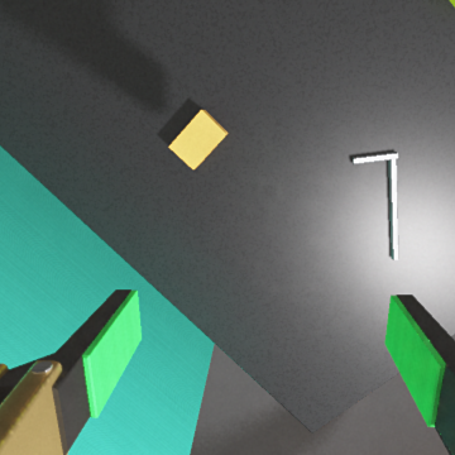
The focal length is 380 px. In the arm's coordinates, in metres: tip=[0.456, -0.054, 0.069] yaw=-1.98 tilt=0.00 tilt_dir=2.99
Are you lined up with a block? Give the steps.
Block: at (199, 139)
Going straight down, the gripper lands at: (264, 212)
Gap right in the image ≈ -0.047 m
Gap up in the image ≈ 0.057 m
Image right, in the arm's axes = (cos(yaw), sin(yaw)) = (cos(-1.98), sin(-1.98)) = (-0.398, -0.917)
Image up, in the arm's axes = (-sin(yaw), cos(yaw)) = (0.917, -0.398)
Move = gap right × image right + gap up × image up = -0.047 × (-0.398, -0.917) + 0.057 × (0.917, -0.398) = (0.071, 0.020) m
Goal = tip + move = (0.456, -0.054) + (0.071, 0.020) = (0.527, -0.034) m
Length of the move = √(0.071² + 0.020²) = 0.074 m
Lined up (within 0.02 m)? 0.074 ≥ 0.02, so no
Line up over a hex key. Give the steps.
Hex key: at (392, 192)
Going straight down, the gripper lands at: (264, 212)
Gap right in the image ≈ 0.098 m
Gap up in the image ≈ 0.017 m
Image right, in the arm's axes = (cos(yaw), sin(yaw)) = (cos(-1.98), sin(-1.98)) = (-0.398, -0.917)
Image up, in the arm's axes = (-sin(yaw), cos(yaw)) = (0.917, -0.398)
Move = gap right × image right + gap up × image up = 0.098 × (-0.398, -0.917) + 0.017 × (0.917, -0.398) = (-0.023, -0.097) m
Goal = tip + move = (0.456, -0.054) + (-0.023, -0.097) = (0.433, -0.151) m
Length of the move = √((-0.023)² + (-0.097)²) = 0.100 m
Lined up already (within 0.02 m)? 0.100 ≥ 0.02, so no
